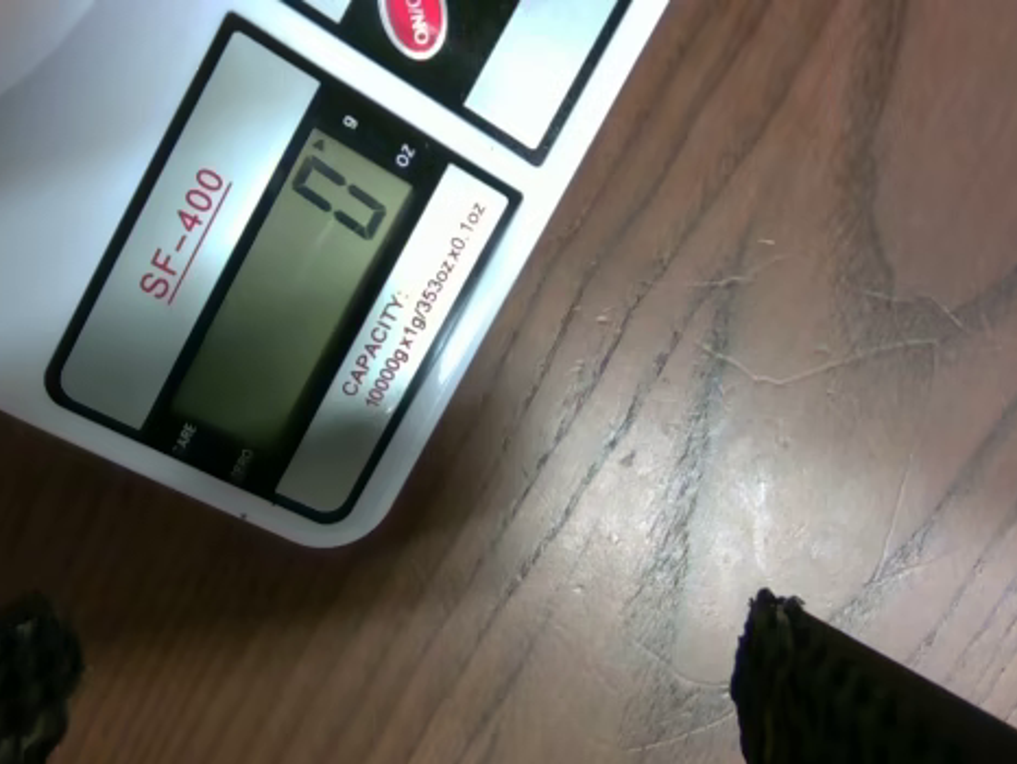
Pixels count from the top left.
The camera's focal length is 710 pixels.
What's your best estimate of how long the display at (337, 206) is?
From one end to the other, the display at (337, 206) is roughly 53 millimeters.
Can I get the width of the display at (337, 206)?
From the image, the width of the display at (337, 206) is estimated at 20 millimeters.
